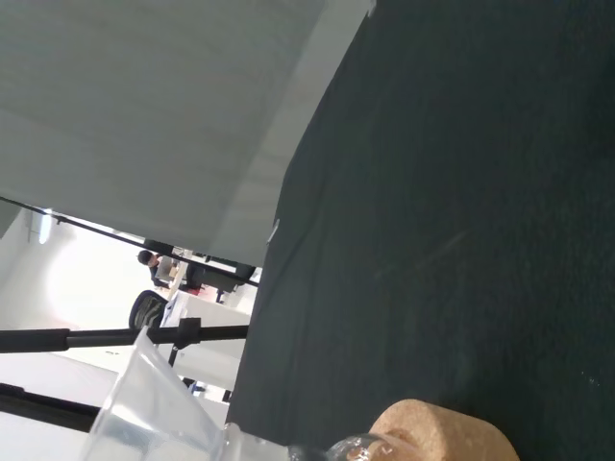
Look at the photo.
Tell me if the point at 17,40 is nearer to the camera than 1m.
no

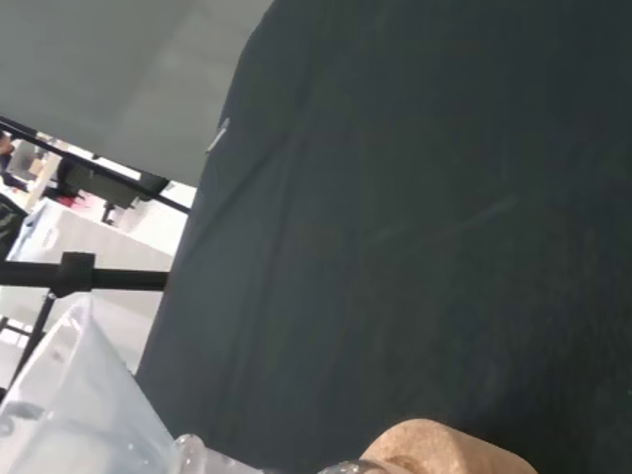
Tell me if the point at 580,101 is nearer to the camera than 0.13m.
no

